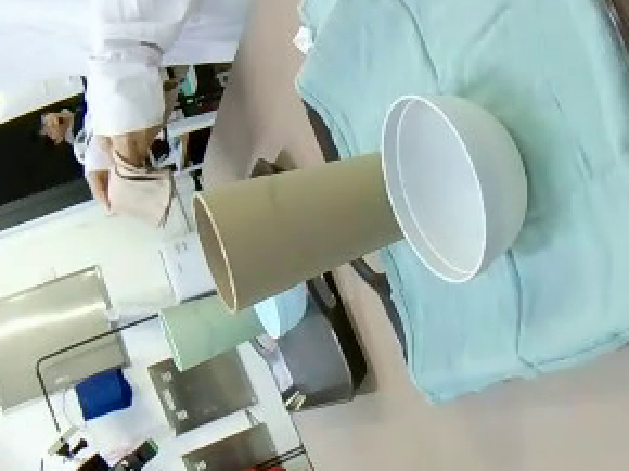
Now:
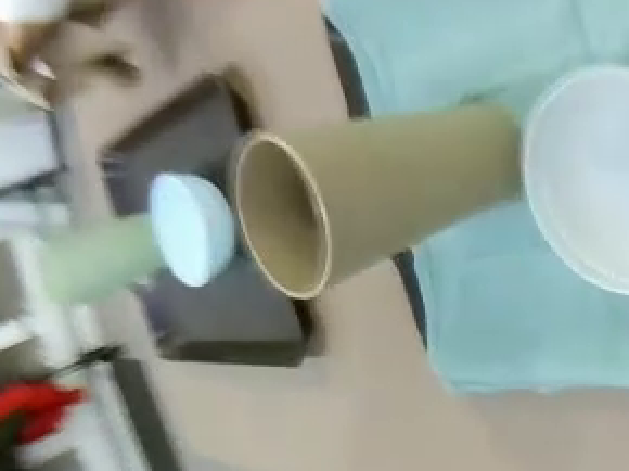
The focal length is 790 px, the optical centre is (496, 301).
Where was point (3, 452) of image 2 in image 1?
out of view
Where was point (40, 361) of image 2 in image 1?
[267, 448]
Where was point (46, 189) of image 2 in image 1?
hidden
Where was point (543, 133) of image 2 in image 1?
[396, 160]
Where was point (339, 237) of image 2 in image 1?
[238, 260]
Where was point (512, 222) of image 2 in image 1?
hidden
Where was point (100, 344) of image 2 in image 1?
hidden
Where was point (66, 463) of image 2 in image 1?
out of view
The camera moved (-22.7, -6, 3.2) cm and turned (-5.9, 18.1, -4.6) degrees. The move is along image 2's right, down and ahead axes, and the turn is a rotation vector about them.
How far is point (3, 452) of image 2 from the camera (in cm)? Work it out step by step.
Match in image 1: out of view, so can't triangulate
Depth ≈ 347.6 cm
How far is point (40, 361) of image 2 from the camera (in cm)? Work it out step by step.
Match in image 1: (267, 448)
Lens distortion: too large to triangulate
Depth ≈ 370.2 cm
